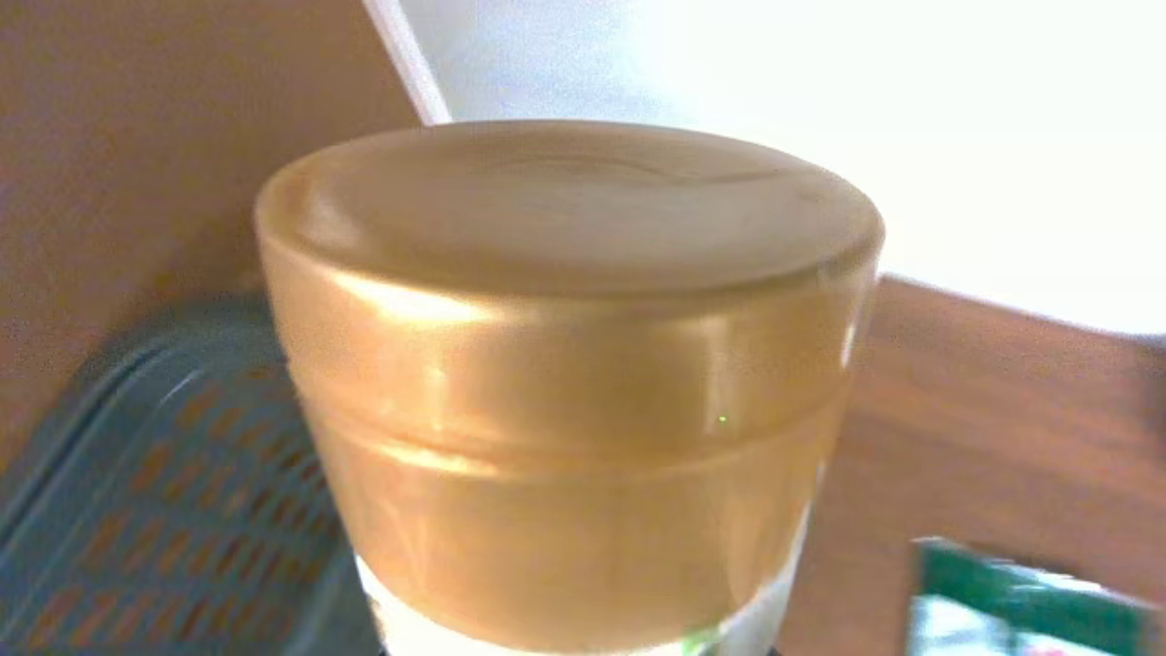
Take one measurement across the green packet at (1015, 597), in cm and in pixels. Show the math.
True size ≈ 15.2 cm
Edges: (913, 597), (1128, 597)
Apparent size = 1128 - 913 = 215 px
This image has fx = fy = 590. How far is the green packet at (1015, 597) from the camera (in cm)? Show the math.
Distance = focal length × true size / apparent size = 590 × 15.2 / 215 = 41.7 cm
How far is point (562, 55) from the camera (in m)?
0.521
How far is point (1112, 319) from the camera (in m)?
0.518
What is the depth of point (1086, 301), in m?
0.519
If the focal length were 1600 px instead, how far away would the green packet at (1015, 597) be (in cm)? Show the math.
Distance = focal length × true size / apparent size = 1600 × 15.2 / 215 = 113.1 cm
